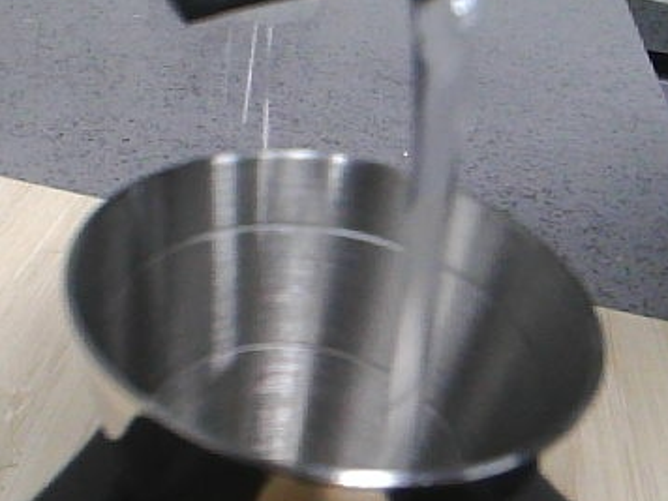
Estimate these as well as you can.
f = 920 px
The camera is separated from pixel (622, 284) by 36.6 cm.
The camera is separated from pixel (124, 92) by 43.3 cm.
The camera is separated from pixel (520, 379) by 9.7 cm.
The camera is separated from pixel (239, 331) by 10.7 cm.
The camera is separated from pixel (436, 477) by 7.1 cm.
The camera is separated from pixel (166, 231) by 9.7 cm.
